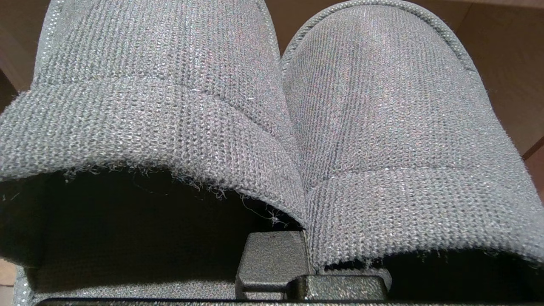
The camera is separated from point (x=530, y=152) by 621 mm.
